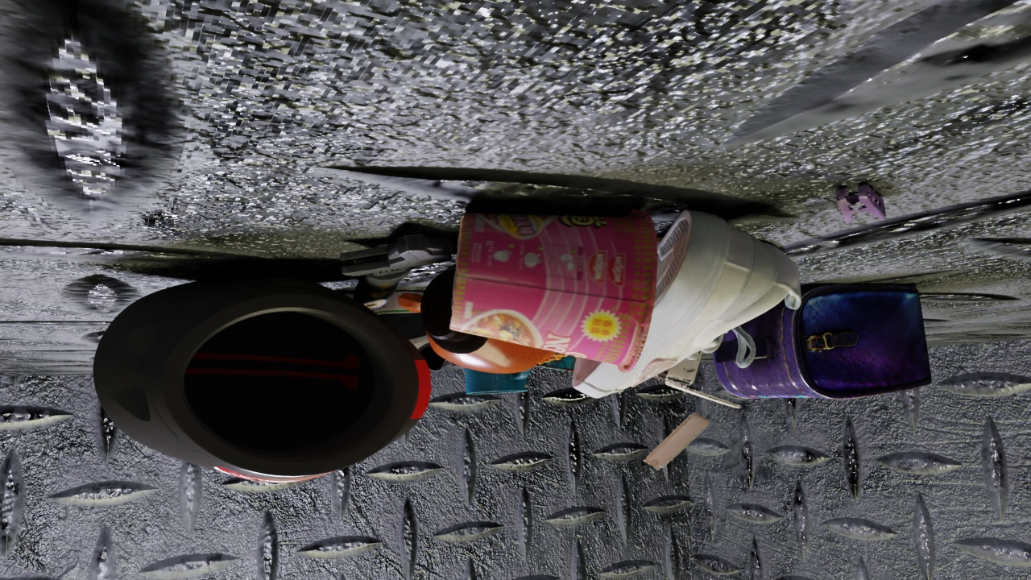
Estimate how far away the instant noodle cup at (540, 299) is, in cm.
43.8
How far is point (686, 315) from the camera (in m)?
0.486
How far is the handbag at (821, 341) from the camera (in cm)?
89.5
